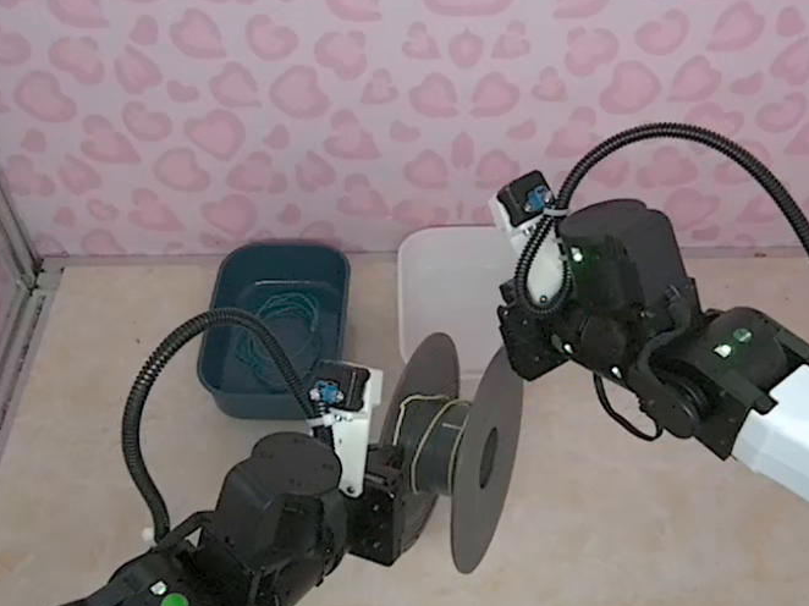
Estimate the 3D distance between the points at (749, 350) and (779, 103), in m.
0.657
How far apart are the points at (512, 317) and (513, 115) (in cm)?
49.3
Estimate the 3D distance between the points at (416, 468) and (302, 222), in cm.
54.6
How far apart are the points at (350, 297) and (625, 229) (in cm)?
61.9
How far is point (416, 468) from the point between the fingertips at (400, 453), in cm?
3.0
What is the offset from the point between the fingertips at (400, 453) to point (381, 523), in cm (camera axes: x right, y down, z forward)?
-1.1, 3.7, -10.0
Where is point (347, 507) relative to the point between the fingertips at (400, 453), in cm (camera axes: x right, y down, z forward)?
-3.5, 2.4, -10.9
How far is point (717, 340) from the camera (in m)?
0.551
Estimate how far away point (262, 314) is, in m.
1.144
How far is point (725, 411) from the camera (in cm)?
53.8
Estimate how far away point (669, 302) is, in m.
0.573
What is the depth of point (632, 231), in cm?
55.4
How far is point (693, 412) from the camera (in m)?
0.536
